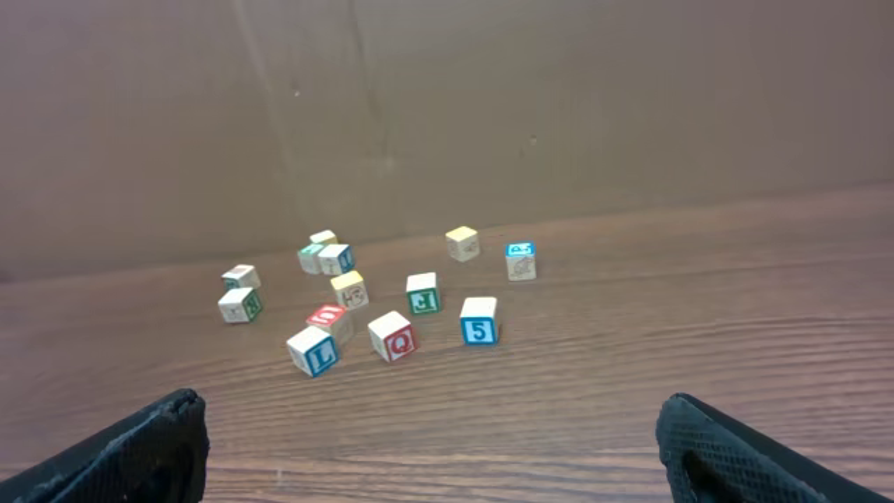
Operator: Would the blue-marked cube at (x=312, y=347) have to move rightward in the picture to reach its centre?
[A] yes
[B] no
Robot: A
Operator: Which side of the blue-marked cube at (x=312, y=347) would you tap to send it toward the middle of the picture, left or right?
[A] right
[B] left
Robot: B
